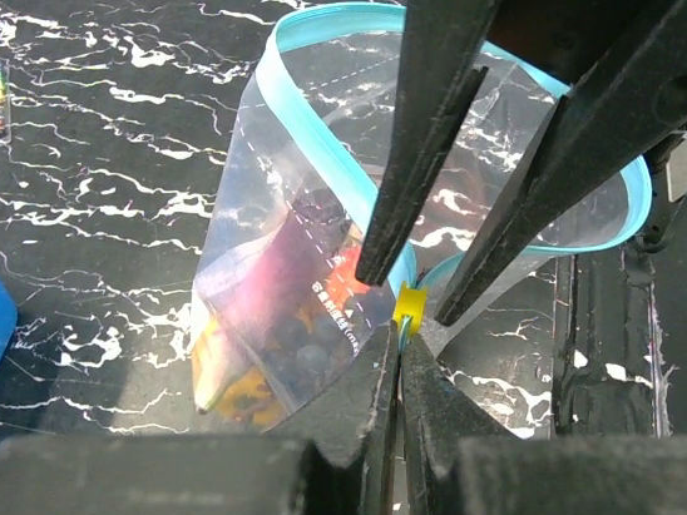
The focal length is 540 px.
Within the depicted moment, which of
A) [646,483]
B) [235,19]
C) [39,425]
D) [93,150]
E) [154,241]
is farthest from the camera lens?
[235,19]

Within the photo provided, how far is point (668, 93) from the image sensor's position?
3.66 inches

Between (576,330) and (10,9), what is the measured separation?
62.5cm

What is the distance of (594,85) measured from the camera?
0.111 metres

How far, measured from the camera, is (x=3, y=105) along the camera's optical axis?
1.672ft

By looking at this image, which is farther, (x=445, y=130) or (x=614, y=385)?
(x=614, y=385)

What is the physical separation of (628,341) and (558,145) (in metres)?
0.349

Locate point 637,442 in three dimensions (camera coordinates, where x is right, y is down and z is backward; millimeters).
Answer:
(18, 11, -31)

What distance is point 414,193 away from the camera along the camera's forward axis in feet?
0.410

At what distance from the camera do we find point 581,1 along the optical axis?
11.4 cm

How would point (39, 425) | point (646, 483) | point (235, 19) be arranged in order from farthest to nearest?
1. point (235, 19)
2. point (39, 425)
3. point (646, 483)

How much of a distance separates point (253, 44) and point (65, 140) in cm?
20.2

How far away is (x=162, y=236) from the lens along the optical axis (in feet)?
1.466

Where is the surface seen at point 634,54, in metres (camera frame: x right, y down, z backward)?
(0.052, -0.037, -0.093)

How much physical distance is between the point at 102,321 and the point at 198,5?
36.8 cm

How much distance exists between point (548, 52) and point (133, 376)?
34.7cm

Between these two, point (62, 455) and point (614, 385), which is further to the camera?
point (614, 385)

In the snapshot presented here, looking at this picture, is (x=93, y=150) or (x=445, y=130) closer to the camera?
(x=445, y=130)

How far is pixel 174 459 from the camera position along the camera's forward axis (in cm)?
3.4

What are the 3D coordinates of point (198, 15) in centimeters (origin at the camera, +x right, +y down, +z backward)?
(-14.9, -25.2, -59.2)

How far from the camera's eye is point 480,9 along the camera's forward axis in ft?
0.318

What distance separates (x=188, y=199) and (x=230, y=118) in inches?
3.81

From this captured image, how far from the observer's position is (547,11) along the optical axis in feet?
0.401
